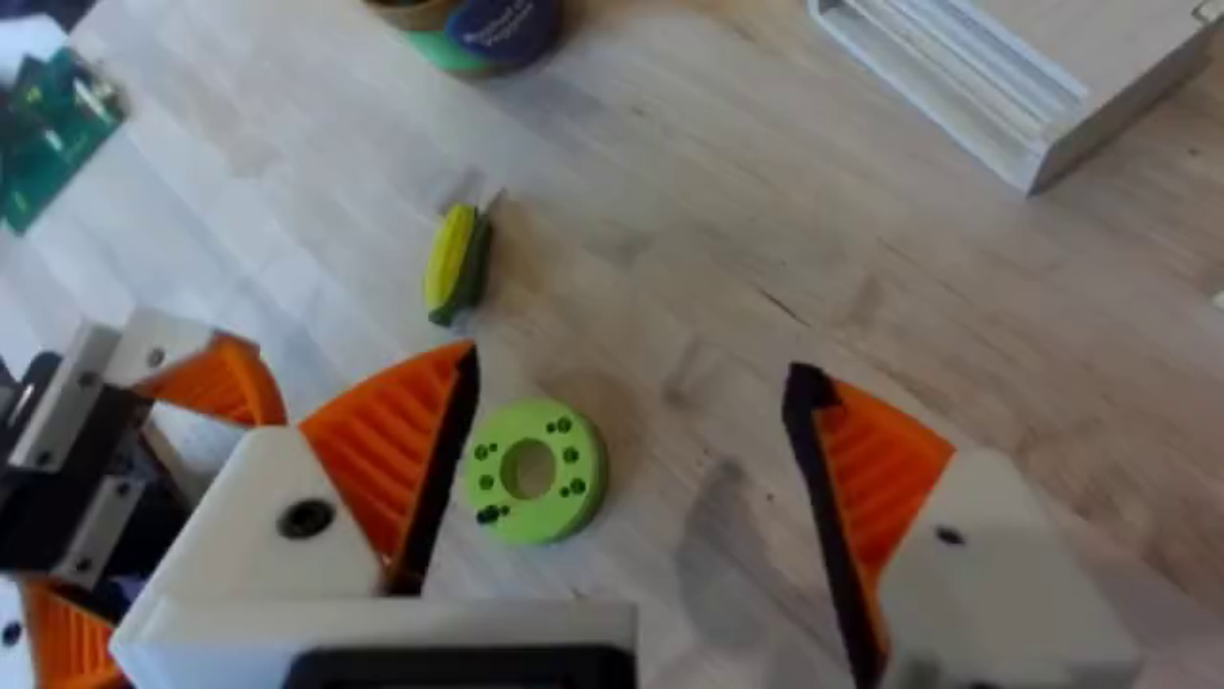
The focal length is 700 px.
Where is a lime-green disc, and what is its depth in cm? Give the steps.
Location: (524, 519)
Opposite edges: (535, 400), (535, 542)
Apparent size = 542 - 400 = 142 px
Real size ~ 8.4 cm
Depth = focal length * real size / apparent size = 700 * 8.4 / 142 = 41.4 cm
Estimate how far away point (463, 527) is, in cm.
44.7
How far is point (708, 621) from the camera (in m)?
0.387
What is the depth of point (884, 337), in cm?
39.9
